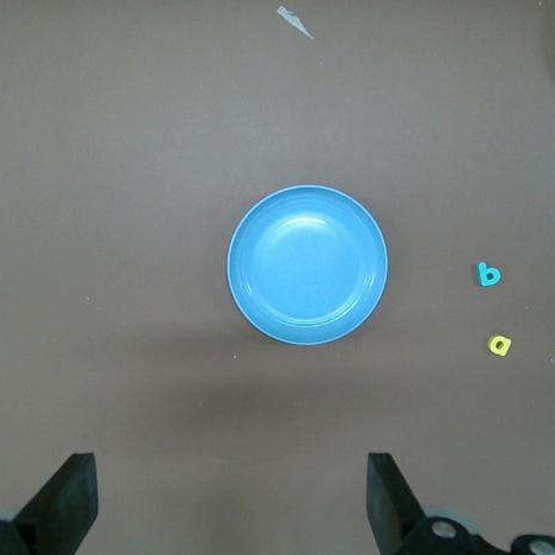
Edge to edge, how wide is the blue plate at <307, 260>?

Approx. 19.6 centimetres

